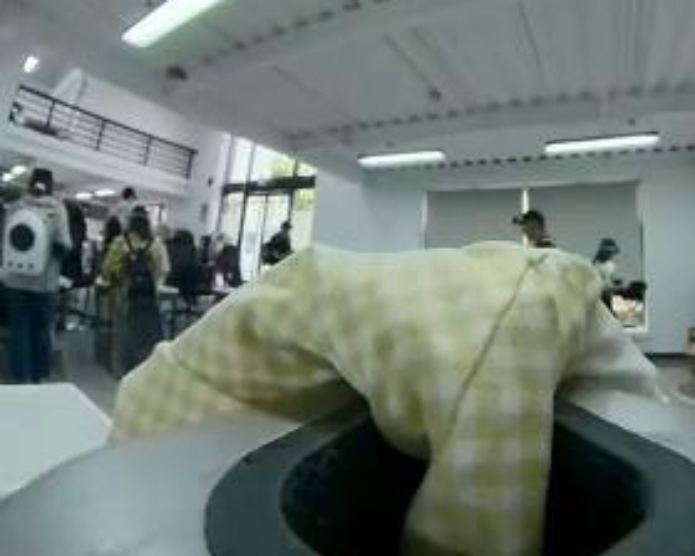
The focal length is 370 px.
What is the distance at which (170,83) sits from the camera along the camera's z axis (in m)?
3.329

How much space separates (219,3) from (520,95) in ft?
8.994

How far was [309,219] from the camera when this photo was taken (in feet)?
17.122

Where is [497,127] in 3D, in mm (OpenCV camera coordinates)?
(1515, -1528, 3423)

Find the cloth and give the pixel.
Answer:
(472, 549)

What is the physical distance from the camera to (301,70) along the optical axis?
316.8 centimetres

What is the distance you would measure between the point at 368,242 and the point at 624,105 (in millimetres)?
3454

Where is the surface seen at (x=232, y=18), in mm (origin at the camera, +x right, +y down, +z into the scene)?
(-977, -1875, 2446)

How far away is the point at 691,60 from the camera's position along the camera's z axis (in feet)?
5.970

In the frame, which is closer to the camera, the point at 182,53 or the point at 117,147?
the point at 182,53

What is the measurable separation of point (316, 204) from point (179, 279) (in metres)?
1.916

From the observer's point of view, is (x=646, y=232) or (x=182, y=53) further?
(x=646, y=232)

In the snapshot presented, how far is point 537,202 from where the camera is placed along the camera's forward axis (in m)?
4.584

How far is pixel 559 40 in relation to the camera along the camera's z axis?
2.077m

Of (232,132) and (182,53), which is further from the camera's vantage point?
(232,132)

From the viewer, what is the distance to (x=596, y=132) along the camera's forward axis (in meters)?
3.398

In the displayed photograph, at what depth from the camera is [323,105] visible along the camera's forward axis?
3.855 m

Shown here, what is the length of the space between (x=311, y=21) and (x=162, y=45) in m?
1.516
